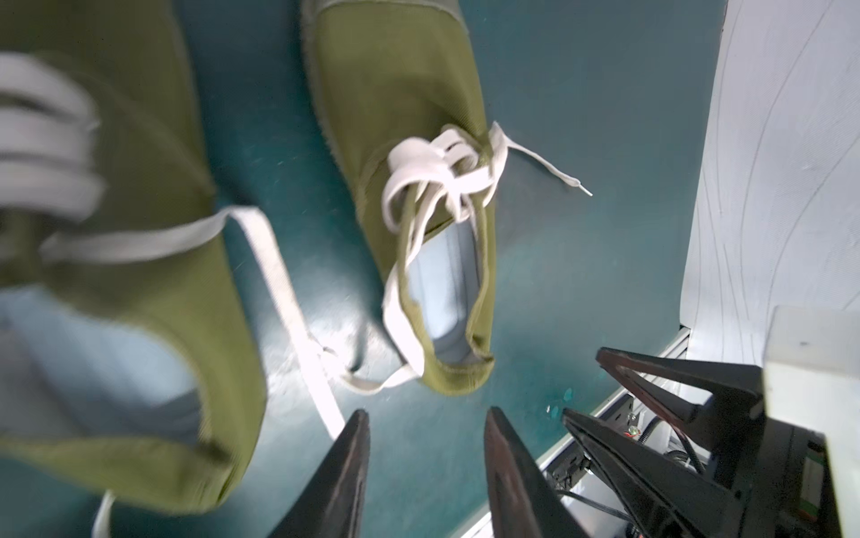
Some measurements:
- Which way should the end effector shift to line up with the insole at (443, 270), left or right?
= right
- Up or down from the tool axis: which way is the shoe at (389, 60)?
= up
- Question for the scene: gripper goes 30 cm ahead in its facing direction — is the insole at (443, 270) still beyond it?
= Nope
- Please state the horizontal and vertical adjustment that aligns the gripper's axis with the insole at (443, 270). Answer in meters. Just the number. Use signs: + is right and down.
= [0.014, 0.024]
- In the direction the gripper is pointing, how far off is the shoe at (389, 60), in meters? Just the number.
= 0.109
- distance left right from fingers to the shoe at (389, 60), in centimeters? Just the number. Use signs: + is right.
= -1.8
